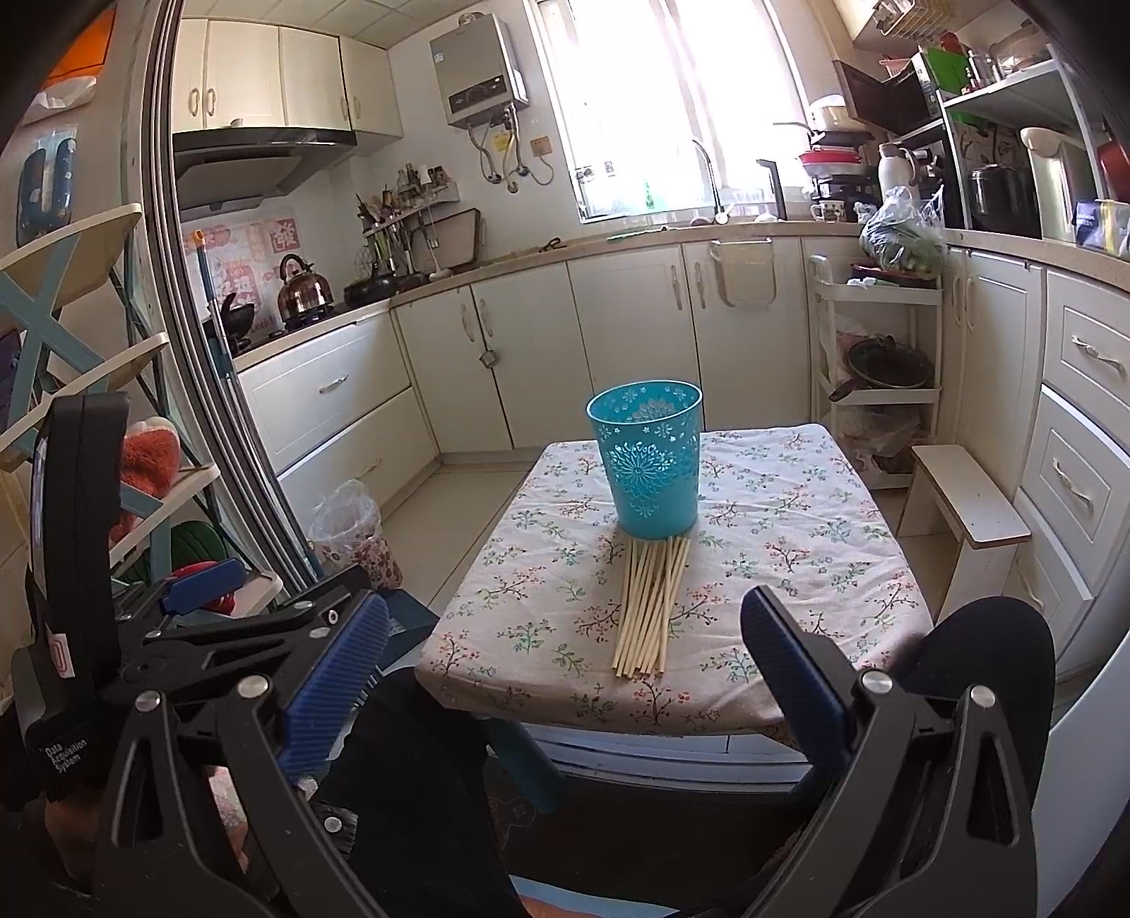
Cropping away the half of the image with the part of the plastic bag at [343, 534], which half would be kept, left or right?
Right.

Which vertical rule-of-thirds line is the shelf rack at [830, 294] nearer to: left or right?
Right.

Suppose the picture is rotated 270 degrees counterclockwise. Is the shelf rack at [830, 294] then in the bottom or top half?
Bottom.

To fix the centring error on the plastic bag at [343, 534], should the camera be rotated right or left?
Left.

